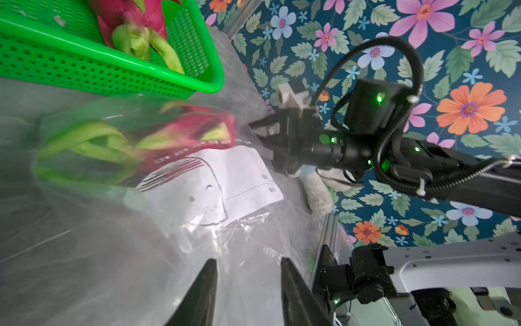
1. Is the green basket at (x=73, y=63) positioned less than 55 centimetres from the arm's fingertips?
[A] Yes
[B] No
A
